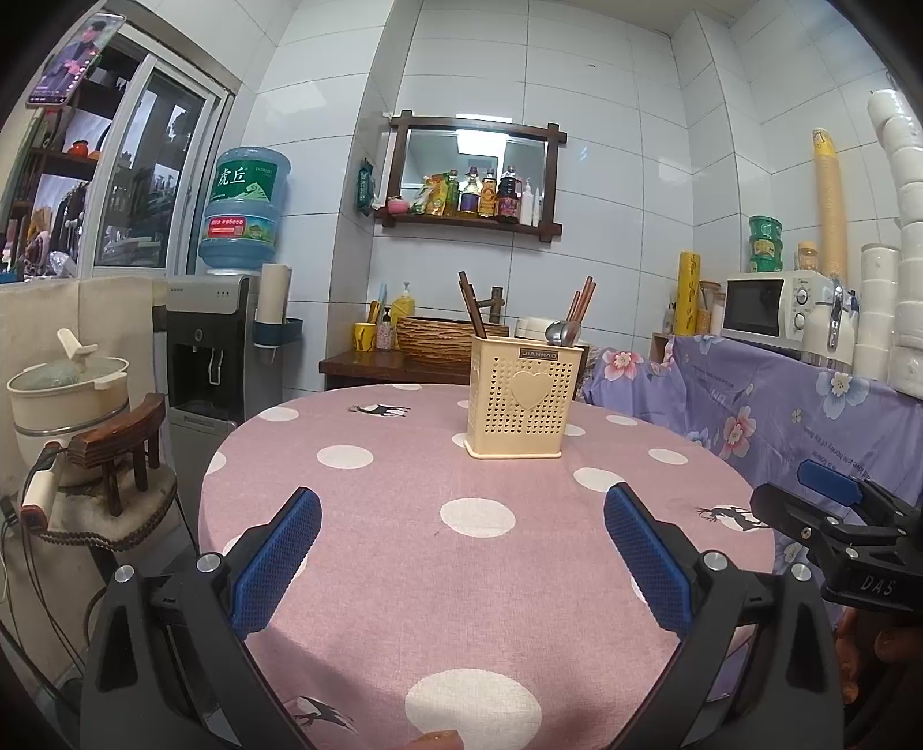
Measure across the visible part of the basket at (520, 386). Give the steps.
Real size ≈ 15.7 cm
Edge pixels: (519, 457), (527, 340)
Apparent size = sqrt((527 - 519)^2 + (457 - 340)^2) = 117 px
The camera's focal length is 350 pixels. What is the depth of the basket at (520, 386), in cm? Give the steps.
Depth = focal length * real size / apparent size = 350 * 15.7 / 117 = 47.0 cm
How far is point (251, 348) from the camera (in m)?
0.88
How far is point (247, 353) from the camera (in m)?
0.86
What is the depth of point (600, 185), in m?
1.31
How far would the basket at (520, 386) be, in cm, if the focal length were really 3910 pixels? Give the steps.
Depth = focal length * real size / apparent size = 3910 * 15.7 / 117 = 524.7 cm
